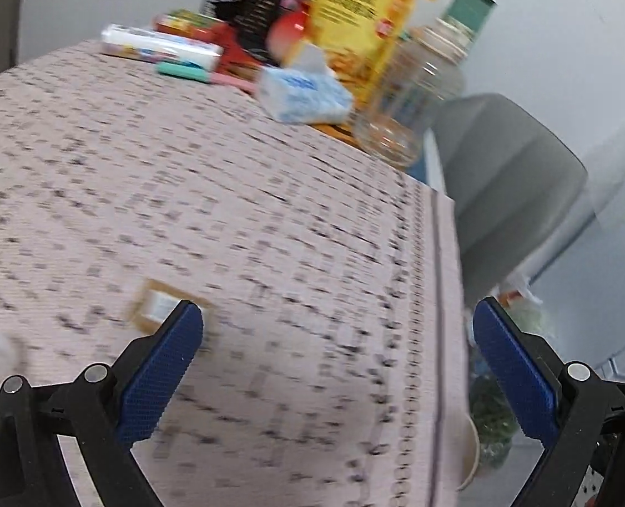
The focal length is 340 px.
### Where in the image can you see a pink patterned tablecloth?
(170, 196)

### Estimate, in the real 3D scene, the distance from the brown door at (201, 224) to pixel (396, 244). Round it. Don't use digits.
No brown door visible

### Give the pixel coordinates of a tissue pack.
(306, 93)

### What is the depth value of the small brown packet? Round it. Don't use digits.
Twenty centimetres

